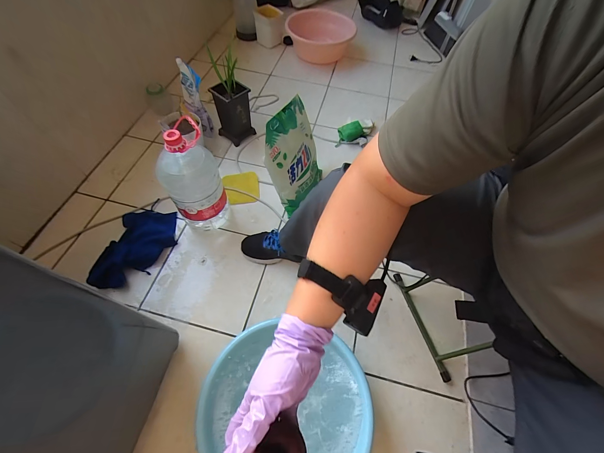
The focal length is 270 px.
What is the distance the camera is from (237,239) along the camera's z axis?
866mm

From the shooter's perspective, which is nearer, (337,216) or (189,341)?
(337,216)

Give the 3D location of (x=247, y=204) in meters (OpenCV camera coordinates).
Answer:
(-0.191, -0.078, 0.938)

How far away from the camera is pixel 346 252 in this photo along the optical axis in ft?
0.99

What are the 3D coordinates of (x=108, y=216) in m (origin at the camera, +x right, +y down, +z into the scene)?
(-0.644, -0.032, 0.885)

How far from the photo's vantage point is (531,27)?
0.16 m

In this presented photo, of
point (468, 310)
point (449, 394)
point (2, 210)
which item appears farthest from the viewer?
point (2, 210)

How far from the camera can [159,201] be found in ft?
3.02

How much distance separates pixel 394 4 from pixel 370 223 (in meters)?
2.01

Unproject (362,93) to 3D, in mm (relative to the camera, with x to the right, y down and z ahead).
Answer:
(314, -689, 1384)

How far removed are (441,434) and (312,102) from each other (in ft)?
4.77

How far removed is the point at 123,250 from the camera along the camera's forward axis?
30.22 inches

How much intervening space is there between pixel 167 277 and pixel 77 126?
61.8cm

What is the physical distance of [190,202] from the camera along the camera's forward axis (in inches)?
28.64

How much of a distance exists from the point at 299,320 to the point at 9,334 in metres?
0.56

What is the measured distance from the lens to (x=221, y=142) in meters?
1.10

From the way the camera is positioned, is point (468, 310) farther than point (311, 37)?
No

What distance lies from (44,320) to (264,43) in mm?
1429

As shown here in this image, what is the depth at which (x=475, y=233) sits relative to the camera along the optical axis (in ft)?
1.32

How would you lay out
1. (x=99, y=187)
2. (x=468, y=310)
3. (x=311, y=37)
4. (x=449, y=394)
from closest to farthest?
(x=468, y=310) → (x=449, y=394) → (x=99, y=187) → (x=311, y=37)

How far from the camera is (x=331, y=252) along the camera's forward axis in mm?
301

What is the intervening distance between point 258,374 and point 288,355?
0.04 meters
